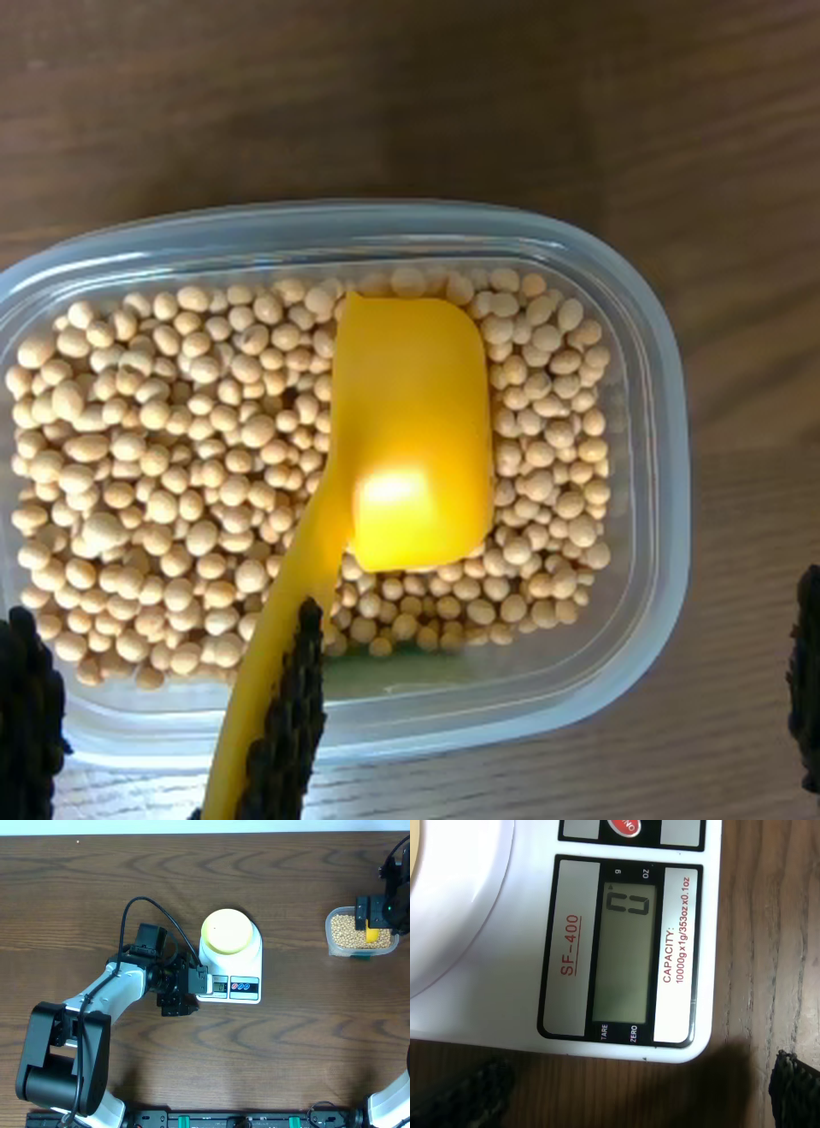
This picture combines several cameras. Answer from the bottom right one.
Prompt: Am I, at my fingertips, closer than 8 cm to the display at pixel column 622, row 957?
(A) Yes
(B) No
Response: A

